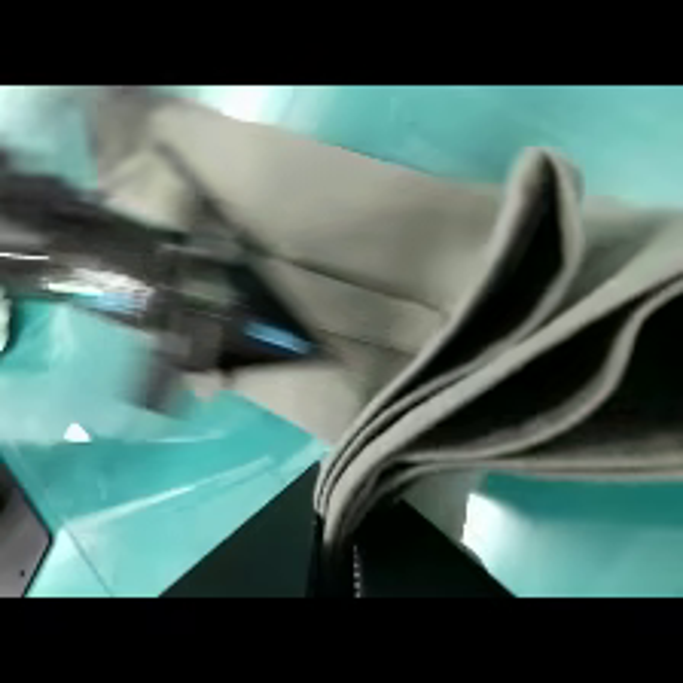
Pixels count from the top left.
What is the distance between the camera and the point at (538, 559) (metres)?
Maybe 0.379 metres.
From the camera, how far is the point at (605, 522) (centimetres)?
It's 36.2 centimetres away.
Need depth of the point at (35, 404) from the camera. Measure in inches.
Its depth is about 27.5 inches.
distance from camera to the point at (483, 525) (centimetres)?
It's 40.0 centimetres away.
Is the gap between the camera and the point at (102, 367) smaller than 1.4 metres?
Yes.
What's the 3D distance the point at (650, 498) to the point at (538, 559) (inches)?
I'd say 2.6 inches.
